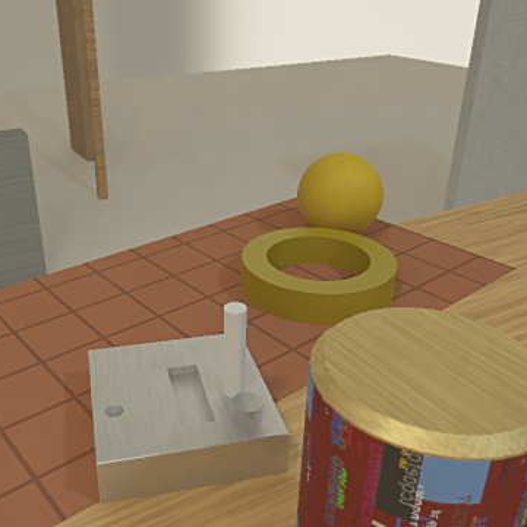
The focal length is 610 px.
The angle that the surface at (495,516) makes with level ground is 90 deg.
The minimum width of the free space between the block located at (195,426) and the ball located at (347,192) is 184 mm.
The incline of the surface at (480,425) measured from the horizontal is 0 deg.
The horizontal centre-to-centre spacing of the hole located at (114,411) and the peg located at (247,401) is 65 mm.
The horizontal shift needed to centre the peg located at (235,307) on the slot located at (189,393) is 23 mm.
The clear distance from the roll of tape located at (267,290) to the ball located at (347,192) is 12 mm.
